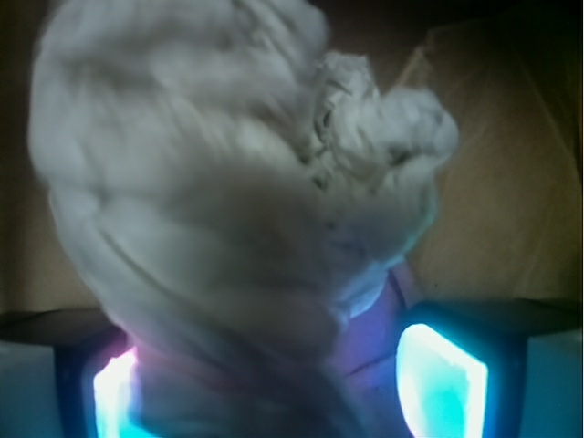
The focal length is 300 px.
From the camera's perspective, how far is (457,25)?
0.073 meters

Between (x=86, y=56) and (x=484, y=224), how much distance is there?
3.83 inches

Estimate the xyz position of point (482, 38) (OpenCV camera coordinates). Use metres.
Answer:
(0.054, -0.049, 0.073)

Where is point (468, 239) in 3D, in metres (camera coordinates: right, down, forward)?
(0.044, 0.004, 0.068)

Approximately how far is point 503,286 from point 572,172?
3.8cm

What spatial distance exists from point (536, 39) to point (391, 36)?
45mm

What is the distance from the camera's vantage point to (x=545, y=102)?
2.86 inches

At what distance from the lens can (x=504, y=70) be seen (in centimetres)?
7.3

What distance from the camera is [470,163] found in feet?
0.229

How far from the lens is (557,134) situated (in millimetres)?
72

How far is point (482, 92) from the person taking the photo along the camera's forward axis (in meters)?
0.072

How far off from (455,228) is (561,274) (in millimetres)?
33

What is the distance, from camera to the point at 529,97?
7.2cm

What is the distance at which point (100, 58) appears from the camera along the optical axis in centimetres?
6.1

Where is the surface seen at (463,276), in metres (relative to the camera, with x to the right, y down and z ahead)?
(0.042, 0.012, 0.067)

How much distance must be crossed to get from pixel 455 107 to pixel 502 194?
2.4 centimetres

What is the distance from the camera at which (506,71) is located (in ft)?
0.239

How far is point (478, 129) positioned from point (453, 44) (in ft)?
0.076
